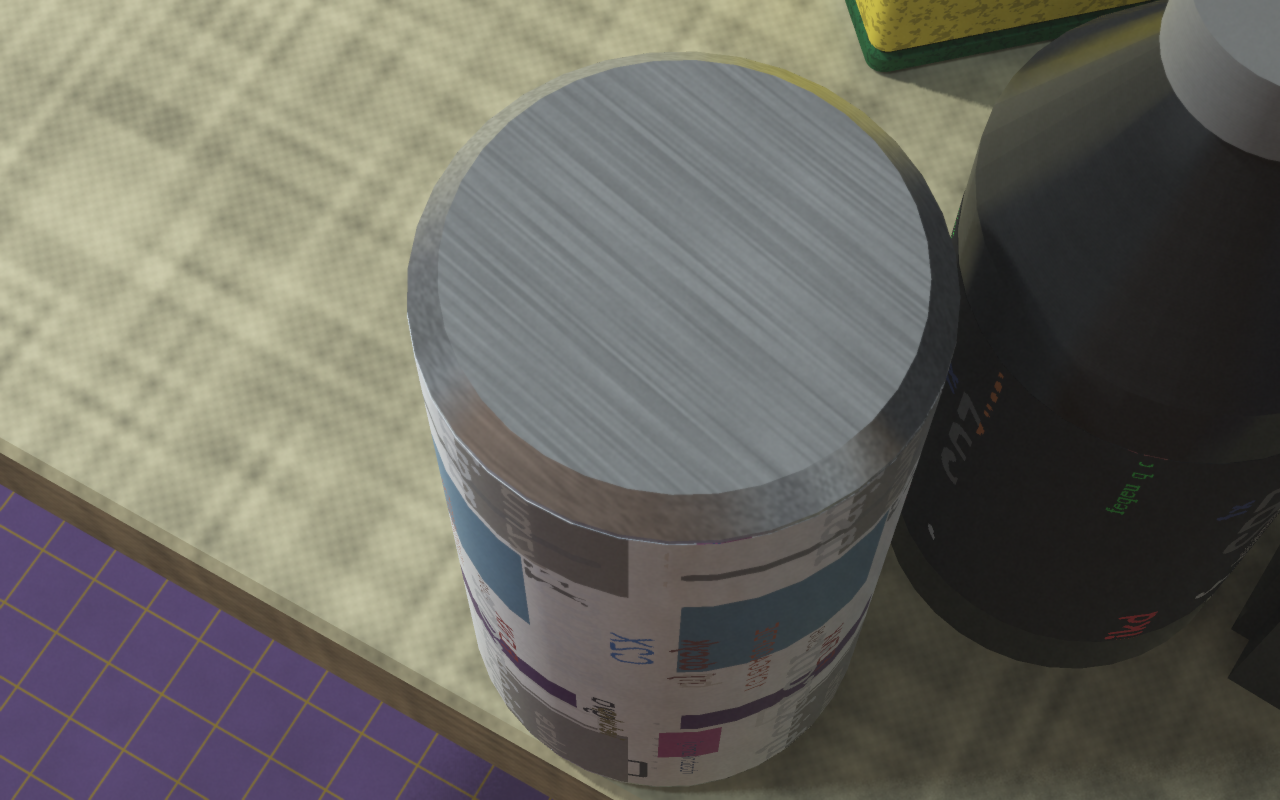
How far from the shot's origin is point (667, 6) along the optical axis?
0.398 m

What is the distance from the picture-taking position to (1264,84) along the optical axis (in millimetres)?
213

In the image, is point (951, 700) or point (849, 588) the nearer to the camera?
point (849, 588)

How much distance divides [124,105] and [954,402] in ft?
0.607

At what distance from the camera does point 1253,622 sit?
337 millimetres

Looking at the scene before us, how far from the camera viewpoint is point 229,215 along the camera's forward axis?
0.377m

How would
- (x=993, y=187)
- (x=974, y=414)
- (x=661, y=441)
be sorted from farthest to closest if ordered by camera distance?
(x=974, y=414) → (x=993, y=187) → (x=661, y=441)

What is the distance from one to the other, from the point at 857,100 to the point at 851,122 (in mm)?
149

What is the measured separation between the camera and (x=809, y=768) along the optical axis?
13.13 inches

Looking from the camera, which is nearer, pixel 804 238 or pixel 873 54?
pixel 804 238

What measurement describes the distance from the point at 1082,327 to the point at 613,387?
0.061 metres

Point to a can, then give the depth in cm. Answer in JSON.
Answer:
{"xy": [677, 399], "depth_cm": 22.7}

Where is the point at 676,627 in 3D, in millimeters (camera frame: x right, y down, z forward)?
(5, 29, 252)

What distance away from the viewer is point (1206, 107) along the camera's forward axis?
0.729 ft

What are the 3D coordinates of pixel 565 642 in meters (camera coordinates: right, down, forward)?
(-0.010, 0.033, 0.269)

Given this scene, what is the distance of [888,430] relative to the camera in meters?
0.228

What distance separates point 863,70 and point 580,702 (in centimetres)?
15.6

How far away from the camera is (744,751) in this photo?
0.316 metres
